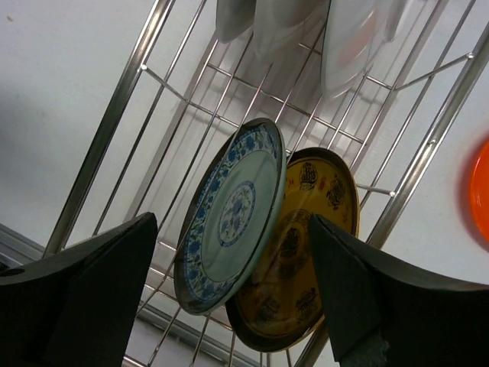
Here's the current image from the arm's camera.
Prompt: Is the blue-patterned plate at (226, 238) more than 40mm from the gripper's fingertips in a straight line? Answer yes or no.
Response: Yes.

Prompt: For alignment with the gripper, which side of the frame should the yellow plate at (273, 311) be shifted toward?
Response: Left.

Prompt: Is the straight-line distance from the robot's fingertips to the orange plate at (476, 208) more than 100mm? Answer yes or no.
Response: Yes.

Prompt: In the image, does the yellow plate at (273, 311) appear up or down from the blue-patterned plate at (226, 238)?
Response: Down.

